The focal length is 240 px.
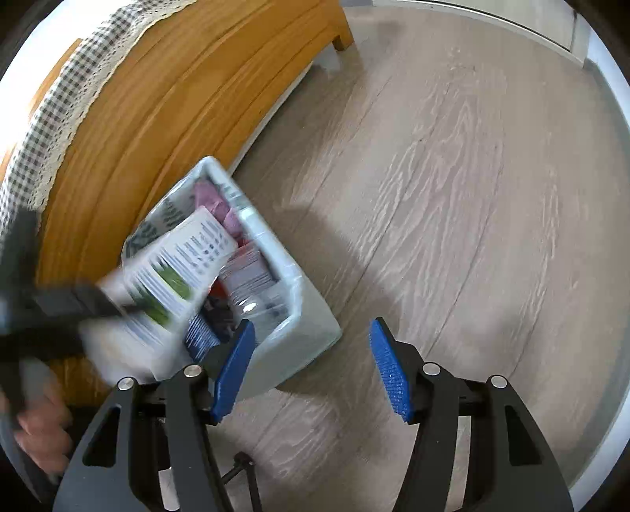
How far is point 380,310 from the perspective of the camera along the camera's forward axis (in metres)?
0.322

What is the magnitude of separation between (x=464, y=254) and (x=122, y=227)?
1.684 feet

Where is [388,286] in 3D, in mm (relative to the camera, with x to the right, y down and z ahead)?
(105, 35, 326)

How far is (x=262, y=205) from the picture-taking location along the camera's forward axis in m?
0.439

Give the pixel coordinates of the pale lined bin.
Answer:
(299,307)

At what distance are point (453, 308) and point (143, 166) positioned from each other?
49.0cm

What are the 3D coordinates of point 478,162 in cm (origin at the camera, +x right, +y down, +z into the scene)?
(27.6, -16.5, 30.9)

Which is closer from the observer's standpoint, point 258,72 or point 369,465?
point 369,465

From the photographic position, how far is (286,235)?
40.5 centimetres

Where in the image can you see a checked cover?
(51, 114)

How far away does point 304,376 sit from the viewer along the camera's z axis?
13.31 inches

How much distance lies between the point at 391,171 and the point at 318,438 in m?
0.444

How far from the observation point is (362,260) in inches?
13.73

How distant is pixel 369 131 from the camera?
39.7 centimetres

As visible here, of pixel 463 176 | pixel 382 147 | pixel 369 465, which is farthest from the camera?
pixel 382 147

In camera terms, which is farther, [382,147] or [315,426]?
[382,147]

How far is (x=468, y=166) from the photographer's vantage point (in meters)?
0.315

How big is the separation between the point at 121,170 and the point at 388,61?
61.8 centimetres

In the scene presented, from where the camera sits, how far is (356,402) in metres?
0.301
